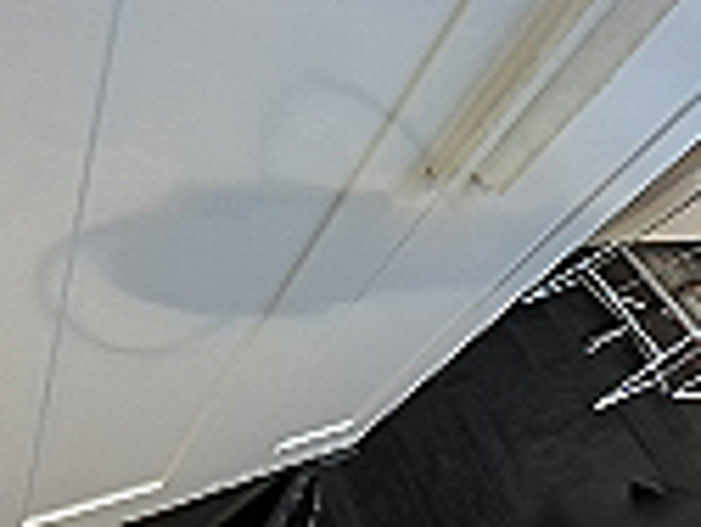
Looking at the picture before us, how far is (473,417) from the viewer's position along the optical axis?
1.46 meters

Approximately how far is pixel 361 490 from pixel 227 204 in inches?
38.54

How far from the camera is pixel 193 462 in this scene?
837 mm

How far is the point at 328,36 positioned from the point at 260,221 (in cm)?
16.6

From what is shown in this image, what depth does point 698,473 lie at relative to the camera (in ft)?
5.81

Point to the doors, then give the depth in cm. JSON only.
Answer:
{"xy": [238, 255], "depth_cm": 44.9}

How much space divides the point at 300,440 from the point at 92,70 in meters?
0.88

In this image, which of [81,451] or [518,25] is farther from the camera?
[81,451]

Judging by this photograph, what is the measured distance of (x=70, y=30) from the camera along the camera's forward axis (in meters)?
0.25

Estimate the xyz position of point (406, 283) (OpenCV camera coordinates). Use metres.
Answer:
(0.072, 0.025, 0.640)

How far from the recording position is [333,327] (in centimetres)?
65.5

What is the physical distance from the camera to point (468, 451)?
137.7 cm

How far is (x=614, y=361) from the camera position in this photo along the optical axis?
199.6 centimetres

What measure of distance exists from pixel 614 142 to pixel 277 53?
42.6 centimetres

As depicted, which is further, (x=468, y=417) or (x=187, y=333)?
(x=468, y=417)

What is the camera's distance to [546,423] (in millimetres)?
1584

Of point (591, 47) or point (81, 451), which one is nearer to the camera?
point (591, 47)

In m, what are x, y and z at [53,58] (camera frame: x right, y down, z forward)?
(-0.146, -0.101, 0.259)
